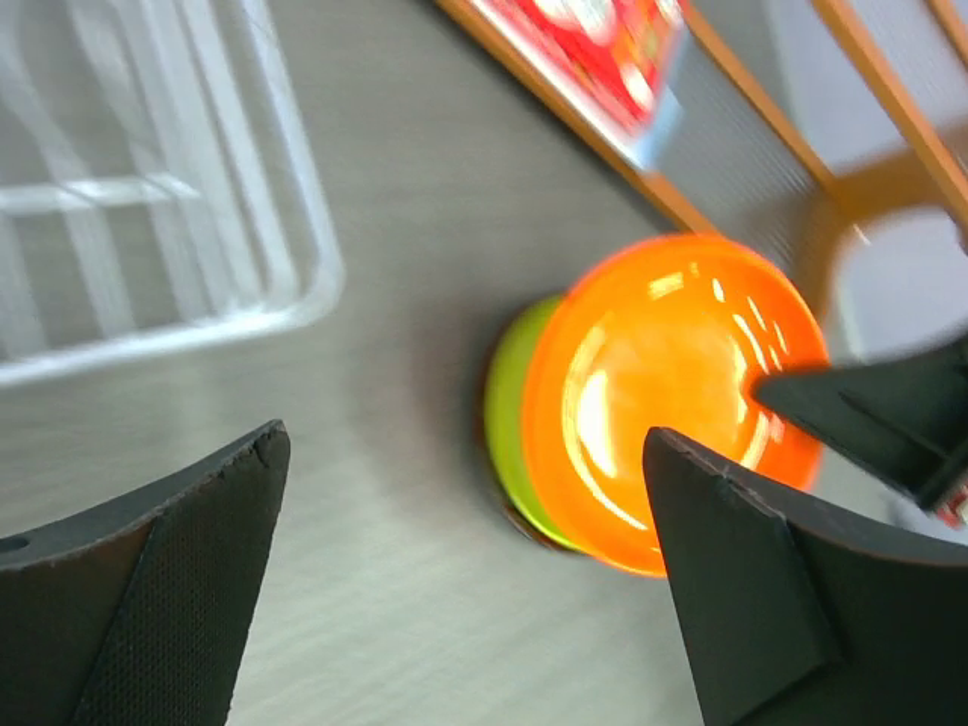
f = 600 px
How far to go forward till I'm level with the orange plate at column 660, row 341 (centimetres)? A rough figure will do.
Moving straight along its axis, the tool tip reaches the level of the orange plate at column 660, row 341 after 10 centimetres.
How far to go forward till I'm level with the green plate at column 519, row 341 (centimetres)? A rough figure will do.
Moving straight along its axis, the tool tip reaches the level of the green plate at column 519, row 341 after 13 centimetres.
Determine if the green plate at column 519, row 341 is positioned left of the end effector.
no
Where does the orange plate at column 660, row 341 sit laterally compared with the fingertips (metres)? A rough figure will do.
Centering the tool tip on the orange plate at column 660, row 341 calls for a sideways translation of 0.08 metres right.
